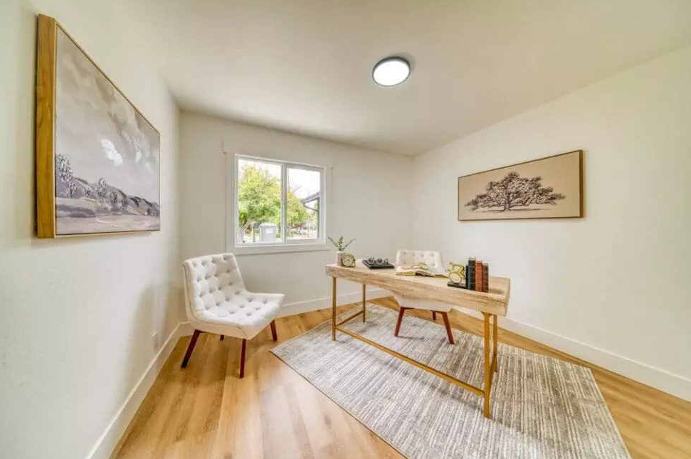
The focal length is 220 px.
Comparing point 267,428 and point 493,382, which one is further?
point 493,382

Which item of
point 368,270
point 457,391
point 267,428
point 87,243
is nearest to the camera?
point 87,243

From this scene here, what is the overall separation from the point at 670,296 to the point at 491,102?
203 centimetres

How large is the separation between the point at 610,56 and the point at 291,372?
3342 millimetres

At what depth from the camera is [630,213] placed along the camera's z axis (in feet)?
5.60

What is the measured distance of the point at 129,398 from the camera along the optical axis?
4.41 feet

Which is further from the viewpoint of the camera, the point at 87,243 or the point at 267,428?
the point at 267,428

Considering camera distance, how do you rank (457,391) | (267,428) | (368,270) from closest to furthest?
(267,428), (457,391), (368,270)

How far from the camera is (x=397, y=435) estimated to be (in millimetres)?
1252

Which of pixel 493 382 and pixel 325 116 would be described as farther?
pixel 325 116

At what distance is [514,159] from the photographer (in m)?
2.43

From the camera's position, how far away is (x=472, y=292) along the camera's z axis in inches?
53.4

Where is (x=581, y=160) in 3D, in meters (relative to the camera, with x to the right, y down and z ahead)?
(2.09, -0.61, 1.93)

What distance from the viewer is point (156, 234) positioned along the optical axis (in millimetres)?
1808

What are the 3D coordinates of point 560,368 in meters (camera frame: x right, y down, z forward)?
(1.77, 1.13, 1.80)

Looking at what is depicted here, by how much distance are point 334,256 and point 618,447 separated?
109 inches

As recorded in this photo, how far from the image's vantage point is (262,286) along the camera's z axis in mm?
2780

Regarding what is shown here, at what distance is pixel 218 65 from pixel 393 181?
267 centimetres

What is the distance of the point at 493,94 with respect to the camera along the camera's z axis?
2.03 metres

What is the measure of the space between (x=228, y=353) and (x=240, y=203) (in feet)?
5.26

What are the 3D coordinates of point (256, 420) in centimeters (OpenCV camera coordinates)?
(-53, 114, 136)

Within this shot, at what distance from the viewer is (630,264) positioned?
1715 mm

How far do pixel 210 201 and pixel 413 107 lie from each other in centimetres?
240
